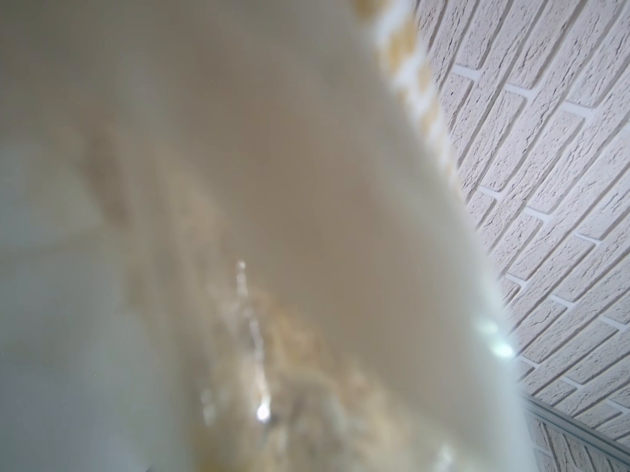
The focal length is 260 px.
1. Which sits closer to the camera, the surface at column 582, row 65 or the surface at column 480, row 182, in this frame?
That would be the surface at column 582, row 65.
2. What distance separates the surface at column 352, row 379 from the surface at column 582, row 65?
Estimated: 0.579 meters.
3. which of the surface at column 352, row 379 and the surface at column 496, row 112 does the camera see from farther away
the surface at column 496, row 112
